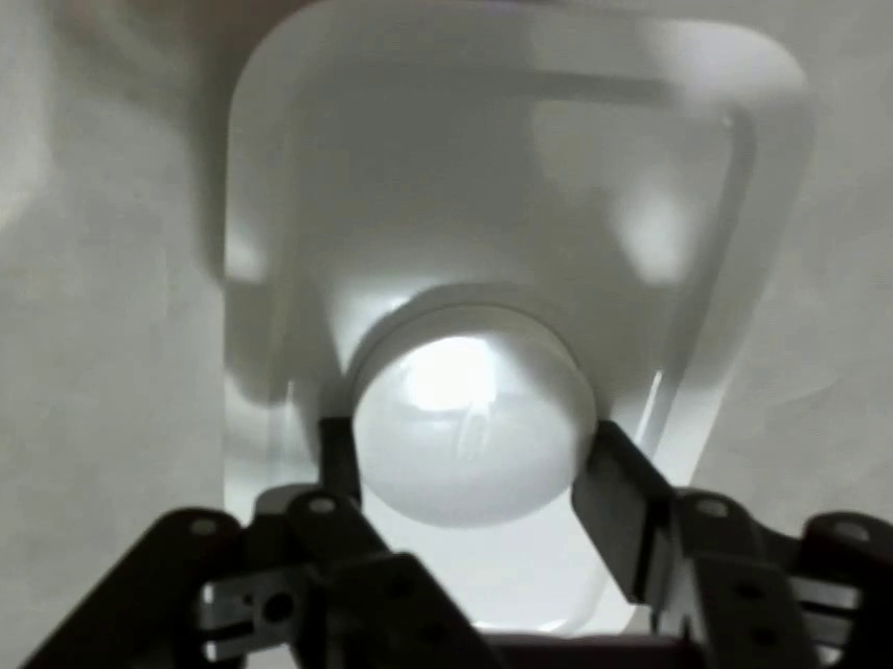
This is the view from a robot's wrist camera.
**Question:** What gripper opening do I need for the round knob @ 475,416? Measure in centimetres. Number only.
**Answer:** 4.9

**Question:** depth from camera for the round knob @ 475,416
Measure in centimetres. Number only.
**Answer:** 15.7

